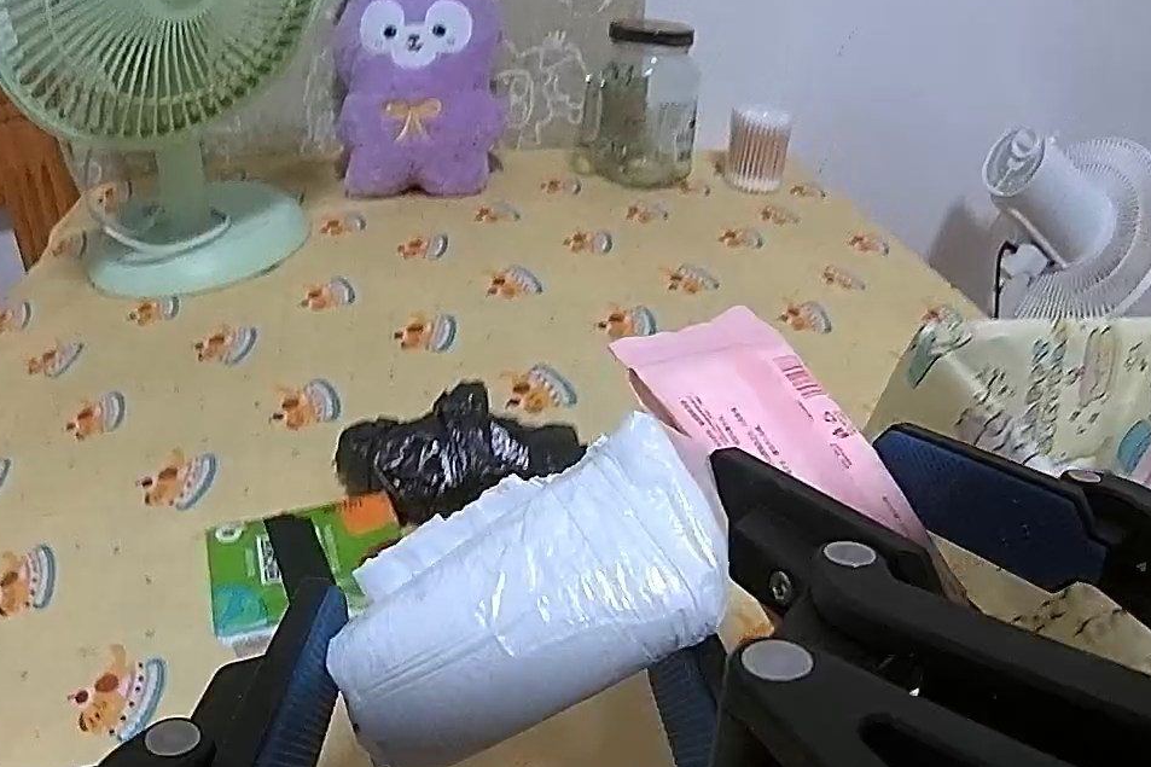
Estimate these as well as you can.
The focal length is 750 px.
Operator: Sanity check: how long is the white plastic-wrapped soft pack at (588, 573) really? Use a full sentence.
Robot: The maximum extent of the white plastic-wrapped soft pack at (588, 573) is roughly 5.8 cm.
Operator: Compare the purple plush with the white plastic-wrapped soft pack at (588, 573): which one is closer to the camera? Use a full sentence.
Robot: From the camera's viewpoint, the closer of the purple plush and the white plastic-wrapped soft pack at (588, 573) is the white plastic-wrapped soft pack.
Operator: I want to know how far the purple plush at (420, 120) is from the white plastic-wrapped soft pack at (588, 573). Use a full sentence.
Robot: The direct distance between the purple plush at (420, 120) and the white plastic-wrapped soft pack at (588, 573) works out to 51.7 cm.
